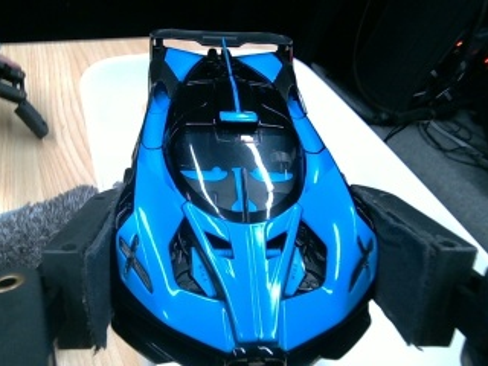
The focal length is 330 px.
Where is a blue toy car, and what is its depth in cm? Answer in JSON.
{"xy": [244, 240], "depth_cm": 7.2}
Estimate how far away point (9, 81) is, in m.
0.345
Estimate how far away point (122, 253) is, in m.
0.074
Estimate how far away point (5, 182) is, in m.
0.330
